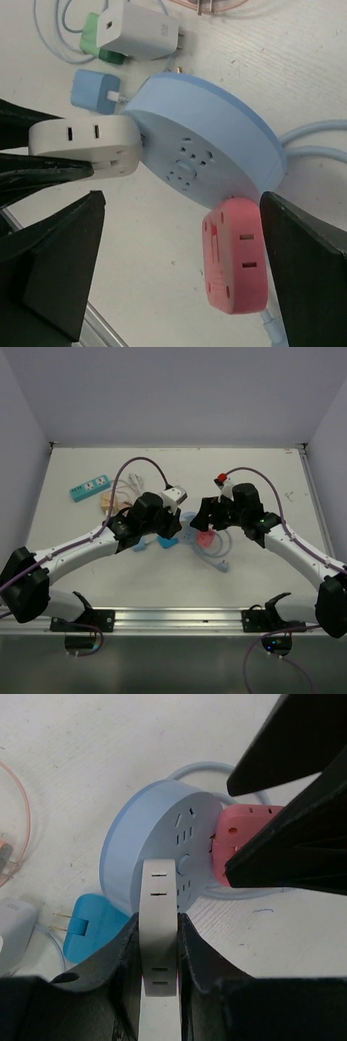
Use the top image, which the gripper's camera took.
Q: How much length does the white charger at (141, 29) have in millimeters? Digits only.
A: 75
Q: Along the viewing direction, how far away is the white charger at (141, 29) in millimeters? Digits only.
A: 269
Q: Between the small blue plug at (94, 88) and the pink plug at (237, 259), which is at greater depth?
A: small blue plug
